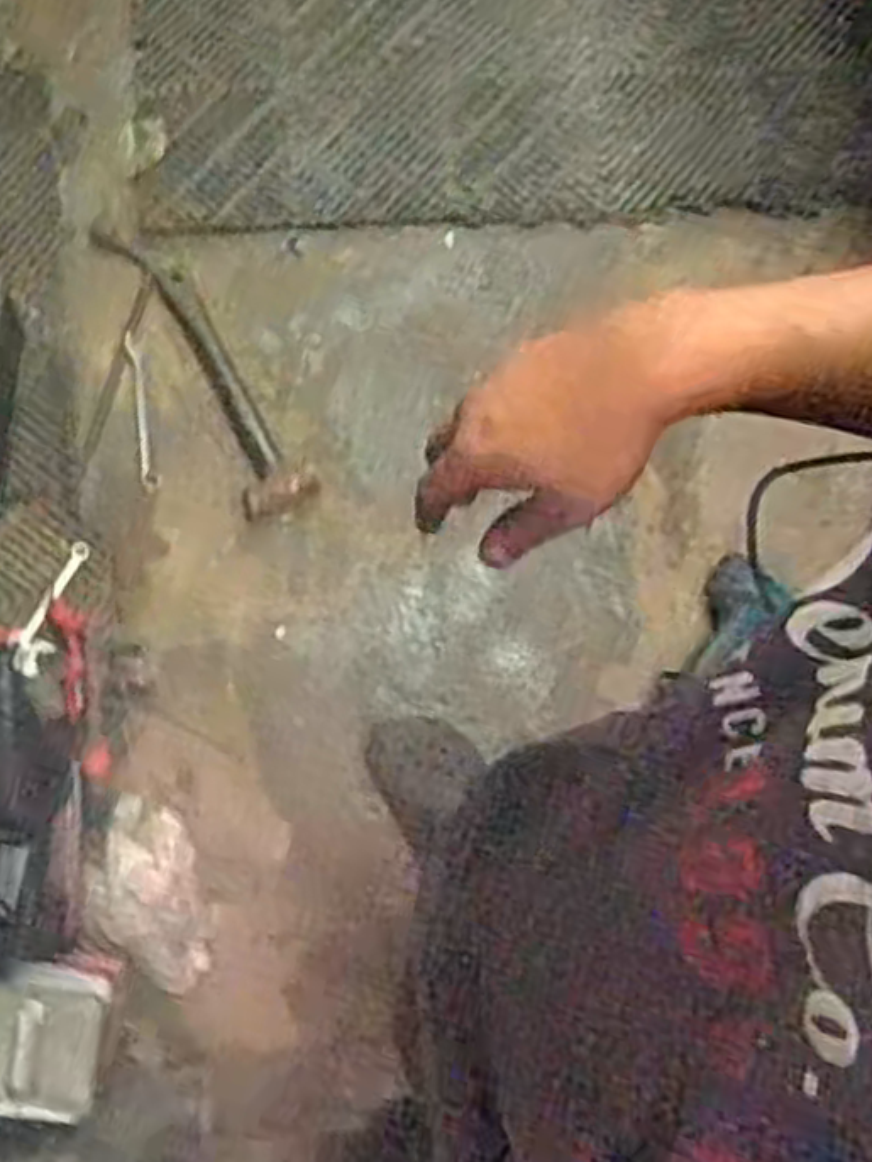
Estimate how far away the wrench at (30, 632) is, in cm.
139.7
